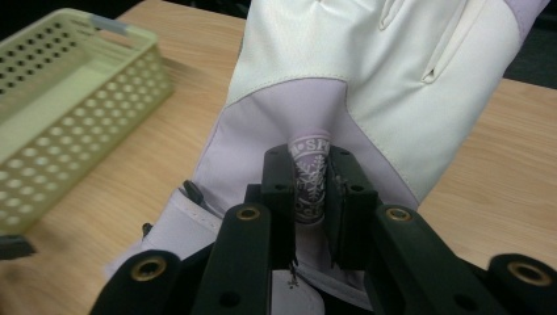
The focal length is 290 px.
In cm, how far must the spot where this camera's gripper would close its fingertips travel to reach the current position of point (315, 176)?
2.0

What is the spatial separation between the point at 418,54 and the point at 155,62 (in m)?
0.347

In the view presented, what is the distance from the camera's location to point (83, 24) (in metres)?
0.418

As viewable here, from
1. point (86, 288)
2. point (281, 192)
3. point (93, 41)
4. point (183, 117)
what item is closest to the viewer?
point (281, 192)

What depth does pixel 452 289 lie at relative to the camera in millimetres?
47

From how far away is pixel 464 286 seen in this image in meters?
0.047

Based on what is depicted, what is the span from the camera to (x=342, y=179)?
3.18 inches

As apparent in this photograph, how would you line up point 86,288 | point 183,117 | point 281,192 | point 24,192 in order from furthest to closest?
point 183,117, point 24,192, point 86,288, point 281,192

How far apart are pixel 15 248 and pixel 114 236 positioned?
78 millimetres

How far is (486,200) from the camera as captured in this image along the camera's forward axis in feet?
0.911

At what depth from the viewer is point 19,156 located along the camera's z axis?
26.9 cm

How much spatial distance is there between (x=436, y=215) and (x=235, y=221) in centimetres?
26.6

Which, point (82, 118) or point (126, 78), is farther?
point (126, 78)

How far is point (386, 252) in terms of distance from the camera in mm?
63

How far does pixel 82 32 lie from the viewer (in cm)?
43.3

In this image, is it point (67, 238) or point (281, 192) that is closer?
point (281, 192)

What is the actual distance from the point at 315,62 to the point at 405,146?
5.0 centimetres

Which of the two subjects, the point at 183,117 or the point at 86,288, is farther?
the point at 183,117

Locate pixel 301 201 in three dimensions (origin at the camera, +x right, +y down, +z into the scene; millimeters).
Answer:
(8, 15, 94)

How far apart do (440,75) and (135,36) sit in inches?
14.96

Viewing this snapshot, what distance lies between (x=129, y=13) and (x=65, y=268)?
49.2cm

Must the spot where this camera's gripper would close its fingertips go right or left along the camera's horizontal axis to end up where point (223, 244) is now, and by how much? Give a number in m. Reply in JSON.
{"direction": "left", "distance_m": 0.020}

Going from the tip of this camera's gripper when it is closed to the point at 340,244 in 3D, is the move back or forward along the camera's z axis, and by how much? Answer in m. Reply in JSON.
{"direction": "back", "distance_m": 0.033}

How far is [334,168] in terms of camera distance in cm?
8.8

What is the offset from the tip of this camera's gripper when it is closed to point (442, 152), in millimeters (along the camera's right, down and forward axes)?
(58, -8, 4)

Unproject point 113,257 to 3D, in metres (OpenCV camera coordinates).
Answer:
(-0.163, 0.100, 0.281)

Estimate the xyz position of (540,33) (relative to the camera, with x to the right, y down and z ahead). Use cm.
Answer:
(122.3, -57.7, 132.6)
